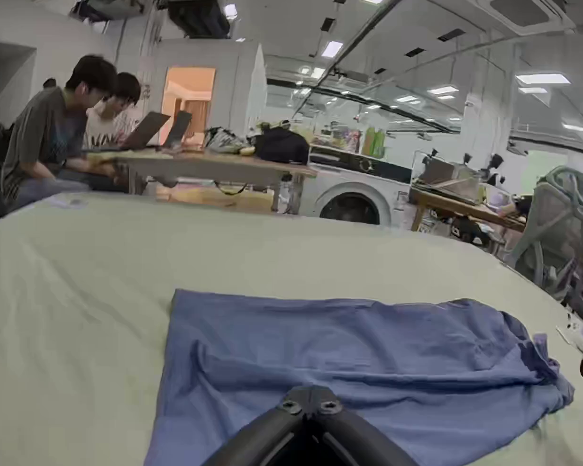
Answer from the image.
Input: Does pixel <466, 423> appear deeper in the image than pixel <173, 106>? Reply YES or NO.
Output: NO
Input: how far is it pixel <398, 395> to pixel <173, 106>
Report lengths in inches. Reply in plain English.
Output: The real-world distance between pixel <398, 395> and pixel <173, 106> is approximately 260.7 in.
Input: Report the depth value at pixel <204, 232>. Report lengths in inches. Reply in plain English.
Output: The depth of pixel <204, 232> is 27.1 in.
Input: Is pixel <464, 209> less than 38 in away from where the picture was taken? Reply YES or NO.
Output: NO
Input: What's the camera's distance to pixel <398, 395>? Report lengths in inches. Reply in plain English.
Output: In this image, the depth of pixel <398, 395> is roughly 10.4 in.
